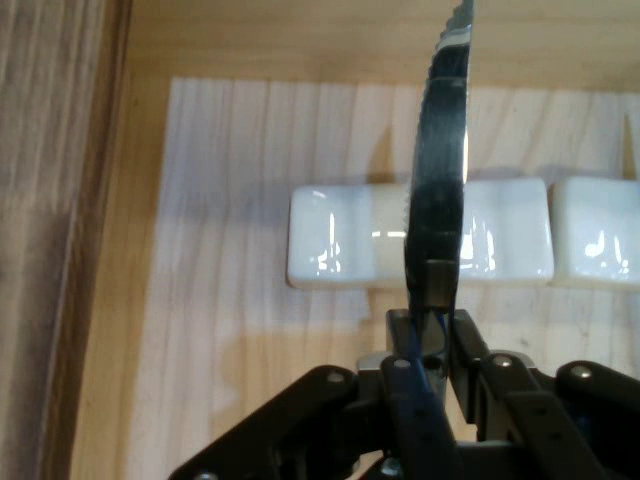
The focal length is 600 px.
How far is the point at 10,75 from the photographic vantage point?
6.89 inches

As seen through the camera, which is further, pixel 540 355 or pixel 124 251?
pixel 124 251

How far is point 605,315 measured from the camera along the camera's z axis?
249mm

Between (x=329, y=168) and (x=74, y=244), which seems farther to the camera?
(x=329, y=168)

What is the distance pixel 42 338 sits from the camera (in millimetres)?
162

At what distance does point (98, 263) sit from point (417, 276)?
0.093 m

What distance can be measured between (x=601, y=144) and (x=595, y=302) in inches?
2.64

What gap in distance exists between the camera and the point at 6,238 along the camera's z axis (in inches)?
6.58

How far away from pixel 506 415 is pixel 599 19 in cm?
15.7

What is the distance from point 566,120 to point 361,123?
0.289ft

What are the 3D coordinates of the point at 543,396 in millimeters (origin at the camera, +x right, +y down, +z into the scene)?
(41, 29, 113)

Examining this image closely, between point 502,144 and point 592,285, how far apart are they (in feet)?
0.230

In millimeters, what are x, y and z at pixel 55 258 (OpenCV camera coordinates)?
(-72, 5, 165)

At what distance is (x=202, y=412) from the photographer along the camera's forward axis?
0.875ft

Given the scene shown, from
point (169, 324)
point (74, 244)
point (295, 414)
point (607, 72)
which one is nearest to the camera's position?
point (295, 414)

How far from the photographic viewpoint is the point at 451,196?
0.516ft

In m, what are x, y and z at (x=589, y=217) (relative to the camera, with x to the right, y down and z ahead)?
(0.105, -0.009, 0.238)

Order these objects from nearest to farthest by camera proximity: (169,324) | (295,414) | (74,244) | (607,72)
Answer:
(295,414) < (74,244) < (607,72) < (169,324)

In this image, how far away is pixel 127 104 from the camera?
11.45 inches

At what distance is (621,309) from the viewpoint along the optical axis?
0.249 m

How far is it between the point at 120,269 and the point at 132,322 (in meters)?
0.025

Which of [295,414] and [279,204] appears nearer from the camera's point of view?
[295,414]

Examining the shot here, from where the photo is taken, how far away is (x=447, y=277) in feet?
0.543
